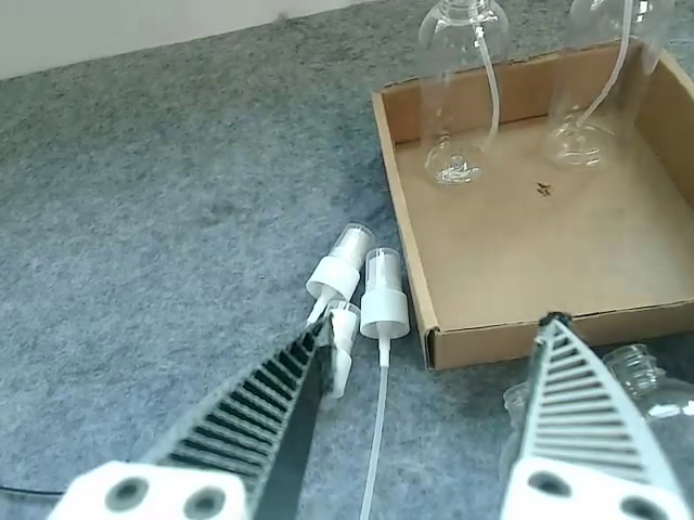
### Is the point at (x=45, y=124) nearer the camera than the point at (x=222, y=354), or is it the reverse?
The point at (x=222, y=354)

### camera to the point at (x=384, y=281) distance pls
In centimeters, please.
23.3 cm

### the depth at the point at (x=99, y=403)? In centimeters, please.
24.0 cm

